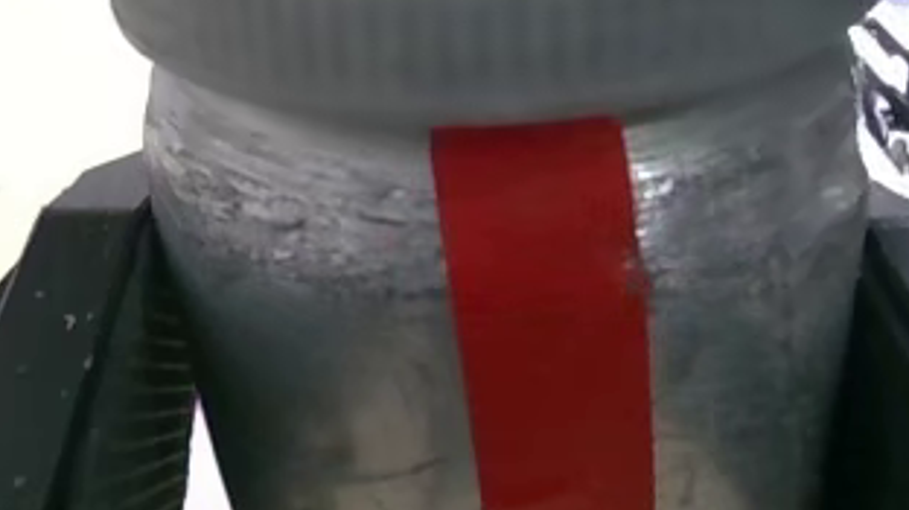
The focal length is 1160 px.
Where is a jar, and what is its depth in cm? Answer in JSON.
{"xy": [505, 391], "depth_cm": 6.3}
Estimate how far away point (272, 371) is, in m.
0.069
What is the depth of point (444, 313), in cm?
6.1
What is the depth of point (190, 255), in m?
0.072
